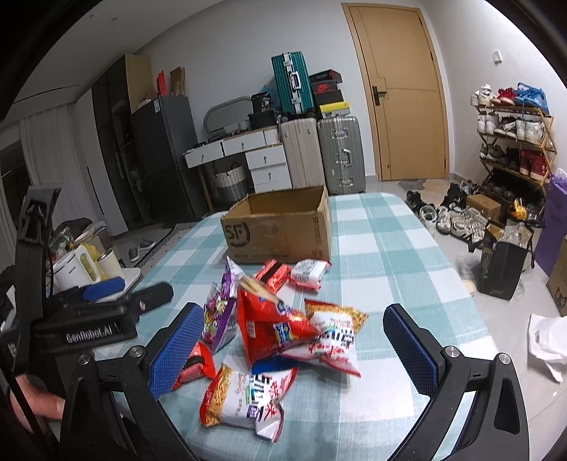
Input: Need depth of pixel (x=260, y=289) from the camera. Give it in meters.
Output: About 0.303 meters.
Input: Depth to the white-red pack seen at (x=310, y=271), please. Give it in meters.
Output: About 0.372 meters.
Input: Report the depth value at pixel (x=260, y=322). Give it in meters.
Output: About 0.226 meters.
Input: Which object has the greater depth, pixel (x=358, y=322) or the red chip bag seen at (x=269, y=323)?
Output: Pixel (x=358, y=322).
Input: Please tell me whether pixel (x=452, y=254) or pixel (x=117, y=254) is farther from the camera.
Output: Pixel (x=117, y=254).
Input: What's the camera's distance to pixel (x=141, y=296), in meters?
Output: About 0.154 meters.
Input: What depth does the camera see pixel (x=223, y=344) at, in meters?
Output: About 0.283 meters.
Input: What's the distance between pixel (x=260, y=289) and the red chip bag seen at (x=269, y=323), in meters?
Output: About 0.086 meters.
